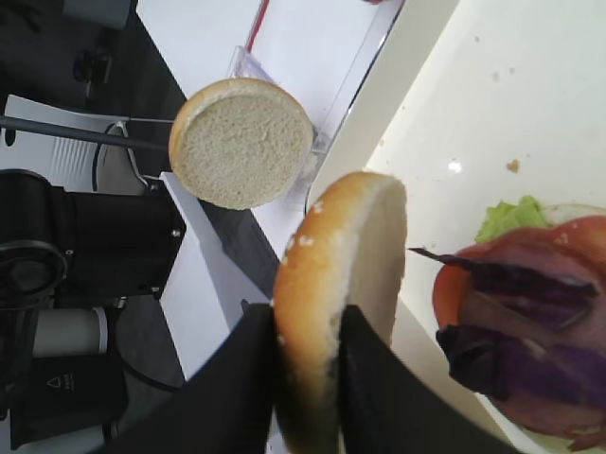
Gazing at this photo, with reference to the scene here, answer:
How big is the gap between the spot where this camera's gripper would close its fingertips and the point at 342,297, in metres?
0.03

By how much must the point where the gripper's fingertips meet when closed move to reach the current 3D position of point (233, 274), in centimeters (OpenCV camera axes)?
(-6.6, 2.4, 30.3)

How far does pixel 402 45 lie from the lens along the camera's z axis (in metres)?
0.23

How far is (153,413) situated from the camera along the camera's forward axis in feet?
0.24

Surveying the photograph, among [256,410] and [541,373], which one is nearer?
[256,410]

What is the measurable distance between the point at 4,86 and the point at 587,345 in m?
3.61

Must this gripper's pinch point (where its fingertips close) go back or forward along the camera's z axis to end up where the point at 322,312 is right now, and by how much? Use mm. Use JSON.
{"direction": "back", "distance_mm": 19}

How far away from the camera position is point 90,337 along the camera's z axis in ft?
8.84

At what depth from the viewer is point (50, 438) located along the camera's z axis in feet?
7.98

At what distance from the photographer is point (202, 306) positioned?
0.43 m

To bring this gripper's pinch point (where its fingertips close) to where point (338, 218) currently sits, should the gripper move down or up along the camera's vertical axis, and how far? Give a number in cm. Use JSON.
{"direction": "up", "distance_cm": 3.2}

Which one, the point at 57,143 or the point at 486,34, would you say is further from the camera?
the point at 57,143

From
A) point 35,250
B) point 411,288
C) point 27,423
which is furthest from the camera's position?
point 27,423

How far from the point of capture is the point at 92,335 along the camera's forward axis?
2.71 m

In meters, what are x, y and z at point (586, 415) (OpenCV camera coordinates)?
(0.085, 0.061, 0.140)

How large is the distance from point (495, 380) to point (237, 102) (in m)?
0.19

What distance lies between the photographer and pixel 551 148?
18.7 cm

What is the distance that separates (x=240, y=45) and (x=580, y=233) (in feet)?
1.08

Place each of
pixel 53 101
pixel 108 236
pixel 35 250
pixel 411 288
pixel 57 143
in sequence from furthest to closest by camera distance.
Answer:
pixel 53 101 > pixel 57 143 > pixel 108 236 > pixel 35 250 > pixel 411 288

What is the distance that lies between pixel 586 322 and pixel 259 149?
0.20 metres

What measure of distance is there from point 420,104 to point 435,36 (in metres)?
0.03

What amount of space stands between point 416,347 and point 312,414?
13.2cm

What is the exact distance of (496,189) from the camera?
0.20m

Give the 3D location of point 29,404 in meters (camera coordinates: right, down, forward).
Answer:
(-1.343, 0.934, 2.268)

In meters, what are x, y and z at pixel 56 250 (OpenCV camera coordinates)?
(-0.192, 0.029, 0.360)

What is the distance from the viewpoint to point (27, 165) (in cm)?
170.6

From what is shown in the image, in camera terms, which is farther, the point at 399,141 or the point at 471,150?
the point at 399,141
